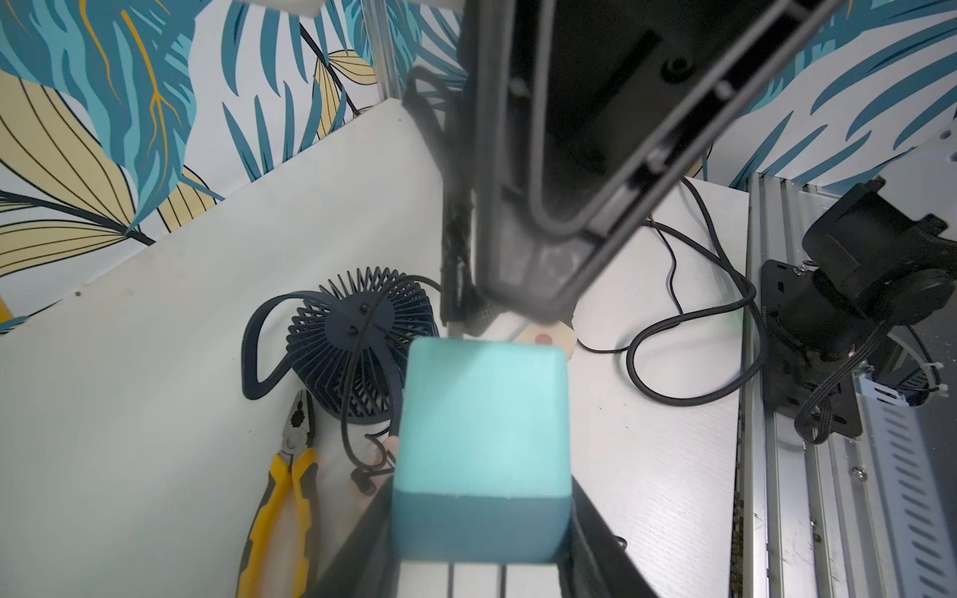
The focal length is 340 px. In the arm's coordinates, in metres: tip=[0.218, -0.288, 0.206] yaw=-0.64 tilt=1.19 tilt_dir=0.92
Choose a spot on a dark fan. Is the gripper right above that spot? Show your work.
Dark fan: pixel (330, 316)
Spot straight below the gripper: (478, 486)
Error right in the image ≈ -0.127 m
Error up in the image ≈ 0.159 m
Image right, in the arm's axes = (cos(yaw), sin(yaw)) = (cos(-0.64), sin(-0.64)) = (0.802, -0.597)
Image up, in the arm's axes = (-sin(yaw), cos(yaw)) = (0.597, 0.802)
Move = error right · image right + error up · image up = -0.127 · (0.802, -0.597) + 0.159 · (0.597, 0.802) = (-0.007, 0.203) m
Target = tip + move = (0.218, -0.288) + (-0.007, 0.203) = (0.211, -0.085) m
Distance to move = √((-0.007)² + 0.203²) = 0.203 m
Lined up (within 0.02 m)? 0.203 ≥ 0.02, so no
